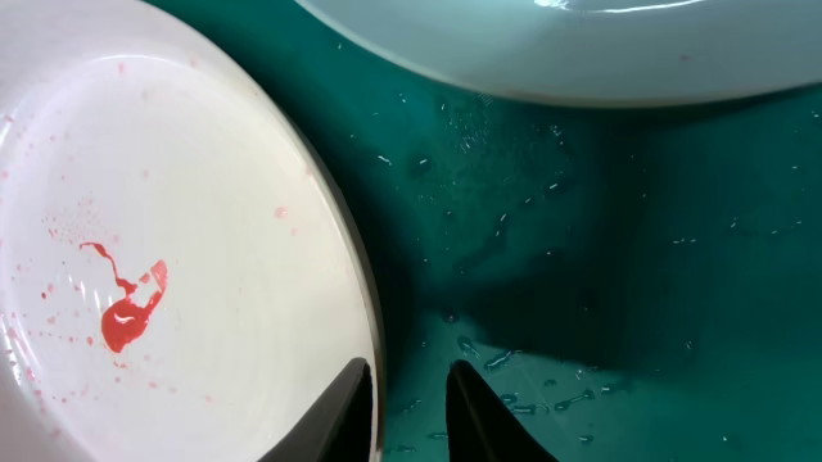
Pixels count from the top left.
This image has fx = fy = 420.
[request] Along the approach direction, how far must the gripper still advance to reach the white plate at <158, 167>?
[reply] Something like 51 mm.
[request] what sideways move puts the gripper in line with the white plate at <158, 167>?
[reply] That's 76 mm to the left.
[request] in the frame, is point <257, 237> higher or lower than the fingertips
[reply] In the frame, point <257, 237> appears higher than the fingertips.
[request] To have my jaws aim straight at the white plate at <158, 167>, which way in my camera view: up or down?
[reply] Up, as the camera sees it.
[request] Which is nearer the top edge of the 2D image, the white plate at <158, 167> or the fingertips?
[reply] The white plate at <158, 167> is nearer the top of the 2D image than the fingertips.
